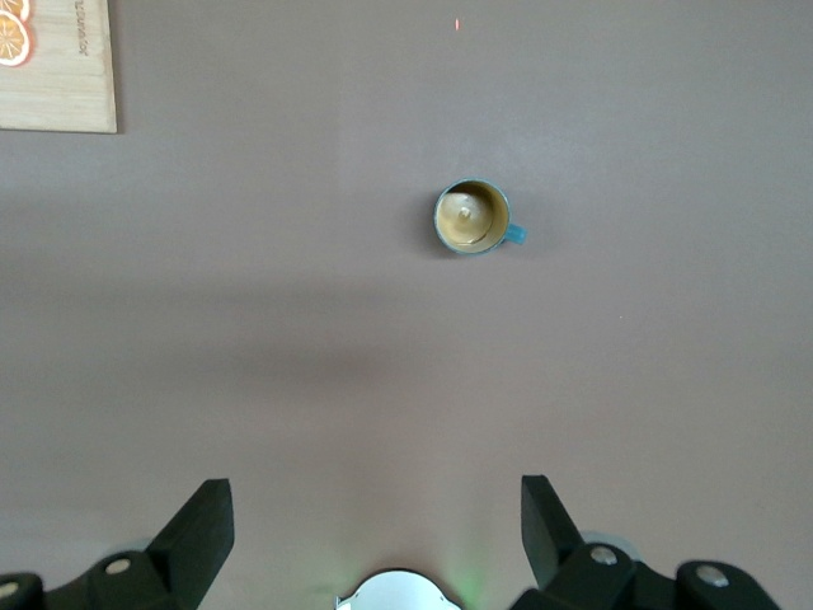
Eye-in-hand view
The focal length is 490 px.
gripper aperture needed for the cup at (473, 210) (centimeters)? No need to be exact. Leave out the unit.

10

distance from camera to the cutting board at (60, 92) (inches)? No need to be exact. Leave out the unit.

24

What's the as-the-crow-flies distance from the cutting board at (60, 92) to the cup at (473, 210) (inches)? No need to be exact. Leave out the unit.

21

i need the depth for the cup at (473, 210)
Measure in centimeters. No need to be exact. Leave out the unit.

62

